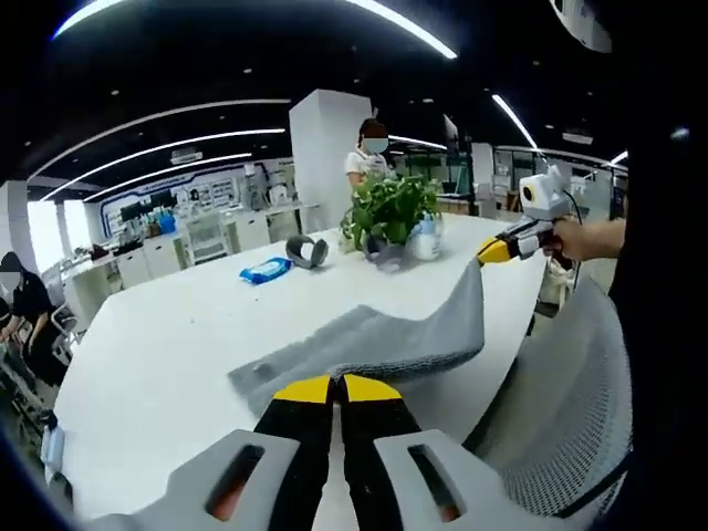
Prompt: Can you tell how far the grey towel near (x=365, y=343) is from the camera, in millimetres? Reply in plain English.
Response: Close to 407 mm.

Prompt: Tell me how far it is between the grey towel near (x=365, y=343) and the white pillar near (x=326, y=155). Report lengths in millimetres. Reply in plain English.
Response: It's about 3352 mm.

Prompt: I'd like the distance from the camera to the plant near (x=389, y=210). Report lengths in millimetres. Reply in plain English.
Response: Its depth is about 780 mm.

Prompt: Distance, the plant near (x=389, y=210) to the spot at pixel (x=268, y=301), in millimetres? Reply in plain English.
Response: They're about 494 mm apart.

Prompt: Give me the range from the camera to the spot at pixel (x=382, y=142). Report lengths in millimetres. Reply in plain English.
Response: I'd estimate 1676 mm.

Prompt: Report the point-to-point distance between the spot at pixel (x=268, y=310) and the spot at pixel (x=382, y=142). Report lengths in millimetres. Reply in plain English.
Response: 1655 mm or so.

Prompt: How far back from the lens is the white pillar near (x=326, y=155), in millimetres? Reply in plain English.
Response: It's about 3199 mm away.

Prompt: camera to the spot at pixel (x=376, y=70) longer than camera to the spot at pixel (x=268, y=310)?
Response: Yes.

